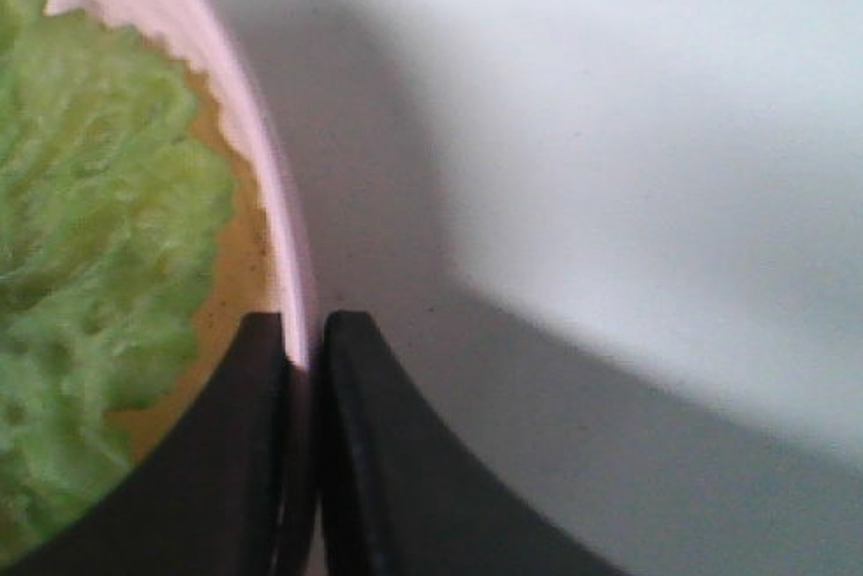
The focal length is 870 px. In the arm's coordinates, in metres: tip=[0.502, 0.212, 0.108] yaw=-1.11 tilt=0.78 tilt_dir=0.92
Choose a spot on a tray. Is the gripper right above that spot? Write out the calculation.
Tray: at (550, 29)
Spot straight below the gripper: (407, 395)
Error right in the picture ≈ 0.030 m
Error up in the picture ≈ 0.070 m
Picture right, in the arm's axes = (cos(yaw), sin(yaw)) = (cos(-1.11), sin(-1.11)) = (0.445, -0.896)
Picture up, in the arm's axes = (-sin(yaw), cos(yaw)) = (0.896, 0.445)
Move = error right × picture right + error up × picture up = 0.030 × (0.445, -0.896) + 0.070 × (0.896, 0.445) = (0.076, 0.004) m
Goal = tip + move = (0.502, 0.212) + (0.076, 0.004) = (0.578, 0.216) m
Distance to move = √(0.076² + 0.004²) = 0.076 m
Lined up (within 0.02 m)? 0.076 ≥ 0.02, so no
